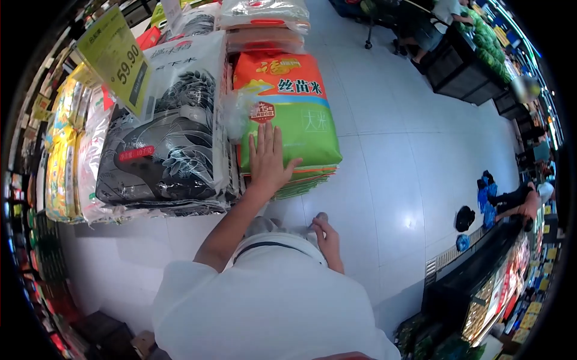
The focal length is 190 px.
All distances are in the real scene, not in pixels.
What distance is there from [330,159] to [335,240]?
0.778ft

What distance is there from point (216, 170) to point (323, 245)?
376mm

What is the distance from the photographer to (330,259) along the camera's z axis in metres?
0.501

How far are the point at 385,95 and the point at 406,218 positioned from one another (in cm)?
132.8

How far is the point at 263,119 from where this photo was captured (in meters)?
0.444

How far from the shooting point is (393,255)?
1529 millimetres

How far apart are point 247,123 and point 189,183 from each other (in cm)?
22.9

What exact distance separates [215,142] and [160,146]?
10.1 centimetres

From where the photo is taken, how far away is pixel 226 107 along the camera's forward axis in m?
0.413

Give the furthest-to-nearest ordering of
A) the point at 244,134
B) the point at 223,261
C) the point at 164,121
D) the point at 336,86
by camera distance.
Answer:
the point at 336,86 > the point at 244,134 > the point at 223,261 > the point at 164,121

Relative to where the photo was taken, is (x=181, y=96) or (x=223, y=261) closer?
(x=181, y=96)

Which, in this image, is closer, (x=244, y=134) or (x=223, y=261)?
(x=223, y=261)

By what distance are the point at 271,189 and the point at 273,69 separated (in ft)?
1.183

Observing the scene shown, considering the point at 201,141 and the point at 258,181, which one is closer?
the point at 201,141

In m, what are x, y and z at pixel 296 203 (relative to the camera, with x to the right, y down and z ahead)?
(0.078, 0.134, 1.508)

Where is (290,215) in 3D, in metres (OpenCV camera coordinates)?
(0.031, 0.229, 1.479)

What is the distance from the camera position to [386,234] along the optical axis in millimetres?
1528

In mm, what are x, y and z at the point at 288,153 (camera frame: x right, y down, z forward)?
(4, -85, 465)

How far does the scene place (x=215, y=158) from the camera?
0.291m

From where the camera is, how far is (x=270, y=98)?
454mm

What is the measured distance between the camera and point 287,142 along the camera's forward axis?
46.1 centimetres

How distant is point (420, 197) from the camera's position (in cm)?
157.4

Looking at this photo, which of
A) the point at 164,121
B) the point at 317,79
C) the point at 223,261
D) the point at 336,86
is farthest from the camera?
the point at 336,86
